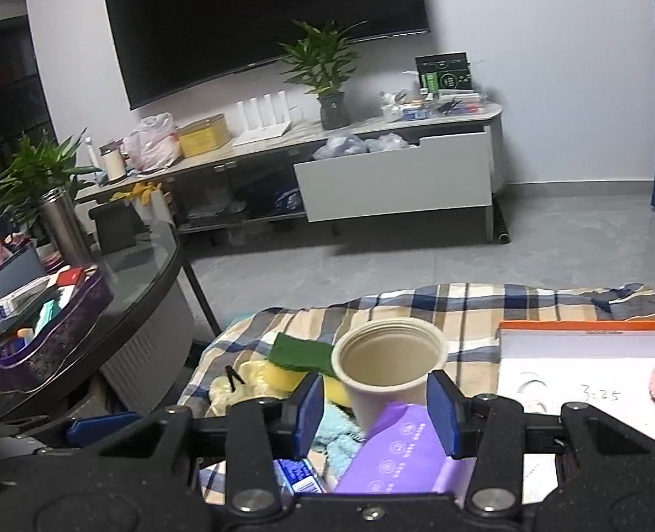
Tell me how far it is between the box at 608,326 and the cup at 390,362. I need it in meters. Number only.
0.225
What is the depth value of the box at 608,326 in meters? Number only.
0.337
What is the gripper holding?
Nothing, it looks open and empty
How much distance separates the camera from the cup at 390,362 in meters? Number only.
0.346
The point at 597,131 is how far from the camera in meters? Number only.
1.382
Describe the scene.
A checked cloth in the foreground holds a beige cup, a purple packet, a green and yellow sponge, some cloths and a whiteboard with writing on it. A dark round table with a purple basket stands to the left. Behind, a long TV cabinet holds a plant, a white router and assorted items beneath a large wall-mounted screen.
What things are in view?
Beige cup, purple packet, sponge, cloth, whiteboard, plants, router, TV, cabinet, round table
